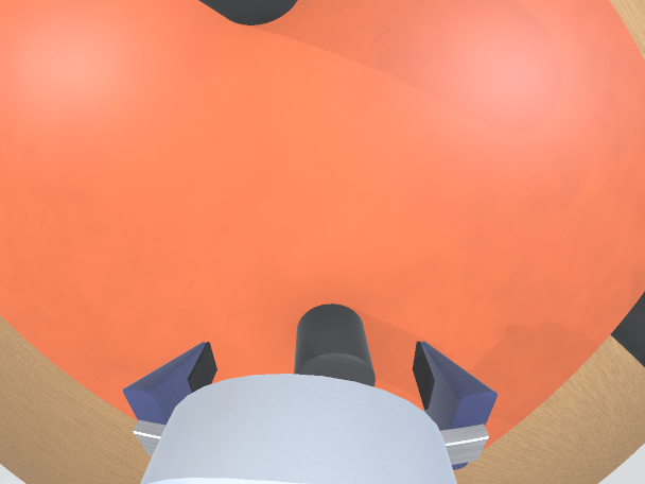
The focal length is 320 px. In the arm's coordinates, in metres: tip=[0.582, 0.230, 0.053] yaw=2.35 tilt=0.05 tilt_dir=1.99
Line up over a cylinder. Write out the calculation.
Cylinder: at (333, 345)
Where the gripper would land: (312, 285)
Gap right in the picture ≈ 0.009 m
Gap up in the picture ≈ -0.012 m
Picture right, in the arm's axes = (cos(yaw), sin(yaw)) = (cos(2.35), sin(2.35)) = (-0.703, 0.711)
Picture up, in the arm's axes = (-sin(yaw), cos(yaw)) = (-0.711, -0.703)
Move = gap right × picture right + gap up × picture up = 0.009 × (-0.703, 0.711) + (-0.012) × (-0.711, -0.703) = (0.002, 0.015) m
New position = tip + move = (0.582, 0.230) + (0.002, 0.015) = (0.584, 0.245) m
Length of the move = √(0.002² + 0.015²) = 0.015 m
Lined up to begin with (within 0.02 m)? 0.015 < 0.02, so yes
